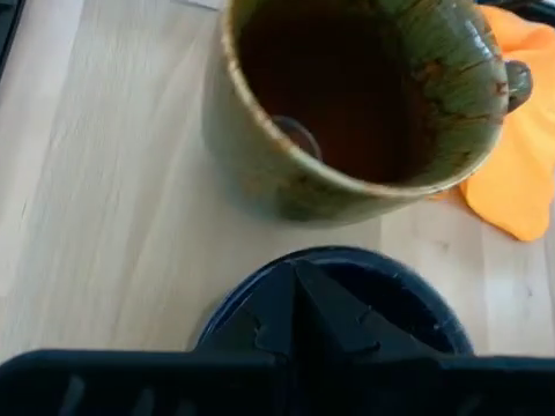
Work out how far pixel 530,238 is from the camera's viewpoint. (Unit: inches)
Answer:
About 18.2 in.
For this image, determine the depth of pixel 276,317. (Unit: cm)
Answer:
About 6.9 cm.
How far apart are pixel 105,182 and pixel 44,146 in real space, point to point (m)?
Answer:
About 0.182 m.
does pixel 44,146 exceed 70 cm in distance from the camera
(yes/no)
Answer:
No.
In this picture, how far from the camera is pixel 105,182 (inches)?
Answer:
About 7.7 in.
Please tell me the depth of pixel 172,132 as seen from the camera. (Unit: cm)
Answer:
About 21.6 cm.
